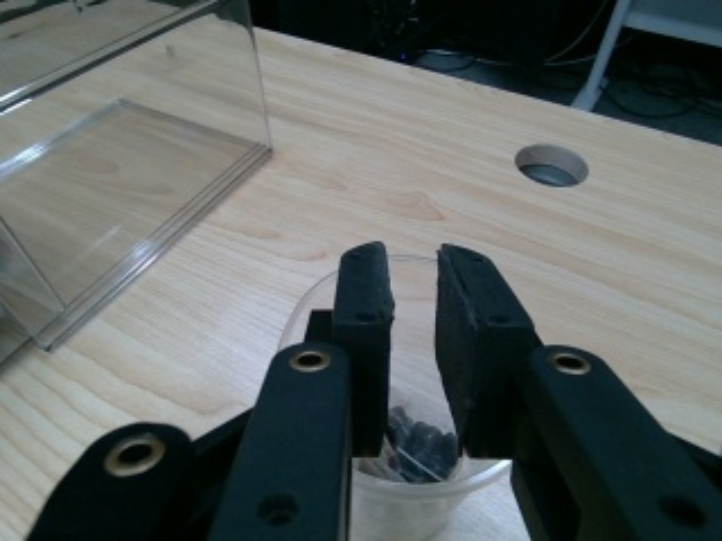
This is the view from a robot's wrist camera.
Q1. how far the box seen at (64, 170) from pixel (702, 102)
Use cm. No need to be exact. Number only.
A1. 212

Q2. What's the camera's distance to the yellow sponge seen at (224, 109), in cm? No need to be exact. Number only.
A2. Can't see any yellow sponge.

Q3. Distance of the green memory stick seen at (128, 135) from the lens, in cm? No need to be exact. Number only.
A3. Not in the image.

